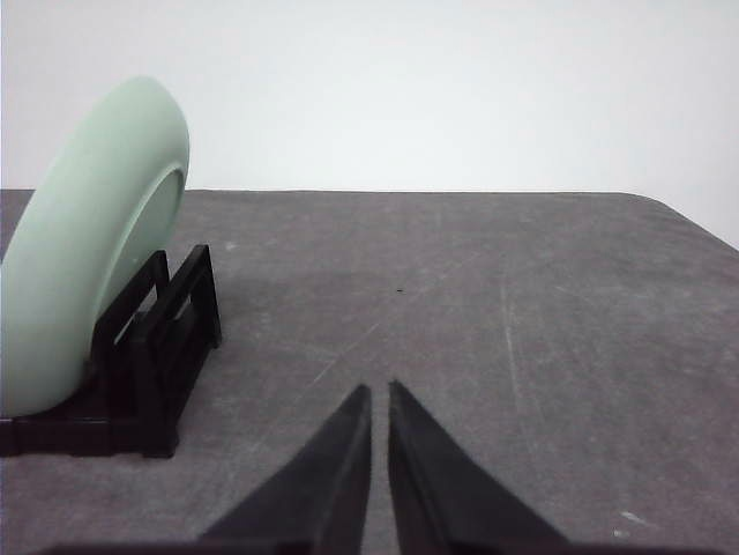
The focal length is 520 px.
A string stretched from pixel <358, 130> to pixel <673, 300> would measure 42.6 cm.
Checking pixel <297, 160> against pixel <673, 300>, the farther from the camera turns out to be pixel <297, 160>.
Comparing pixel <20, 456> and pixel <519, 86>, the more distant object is pixel <519, 86>.
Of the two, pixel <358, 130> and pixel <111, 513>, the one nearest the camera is pixel <111, 513>.
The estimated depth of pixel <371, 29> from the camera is 64.4 cm.
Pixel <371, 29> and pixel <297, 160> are 18.9 cm apart.
